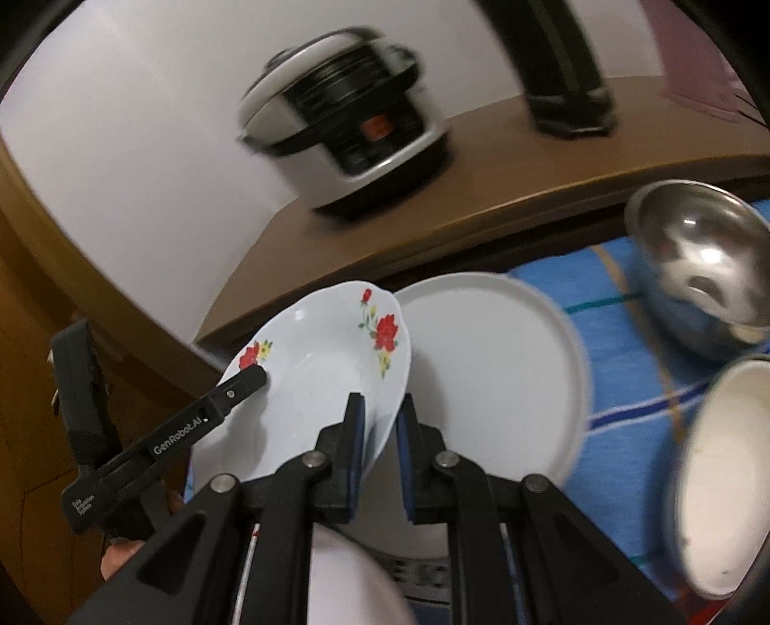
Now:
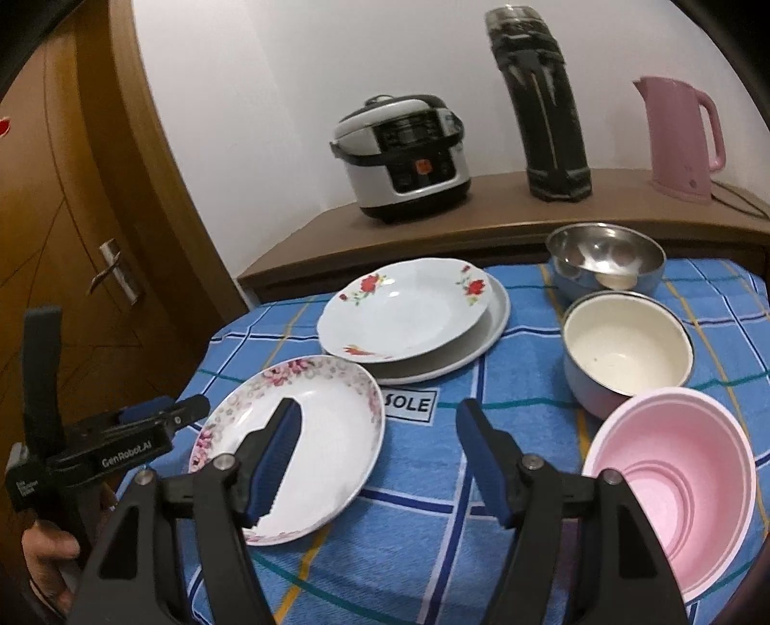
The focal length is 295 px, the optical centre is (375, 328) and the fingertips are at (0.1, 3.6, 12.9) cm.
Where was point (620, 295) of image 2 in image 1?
[767, 363]
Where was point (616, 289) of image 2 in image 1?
[757, 345]
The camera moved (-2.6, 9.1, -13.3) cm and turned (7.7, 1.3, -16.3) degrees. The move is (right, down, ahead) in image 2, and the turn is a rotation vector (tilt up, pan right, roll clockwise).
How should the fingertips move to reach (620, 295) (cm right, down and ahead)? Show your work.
In image 1: (767, 363)
Lens distortion: too large to triangulate
Depth by eye ≈ 16.7 cm
Right of the camera ≈ 18.8 cm
Down from the camera ≈ -2.5 cm
From the fingertips = (right, down, depth) - fingertips = (18.8, -2.5, 16.7) - (0.1, 3.6, 12.9) = (18.7, -6.1, 3.8) cm
Is that point where the fingertips would close? no
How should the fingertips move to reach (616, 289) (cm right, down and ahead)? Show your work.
In image 1: (757, 345)
Lens distortion: too large to triangulate
Depth by eye ≈ 17.2 cm
Right of the camera ≈ 18.9 cm
Down from the camera ≈ -3.1 cm
From the fingertips = (right, down, depth) - fingertips = (18.9, -3.1, 17.2) - (0.1, 3.6, 12.9) = (18.8, -6.7, 4.3) cm
Is that point where the fingertips would close? no
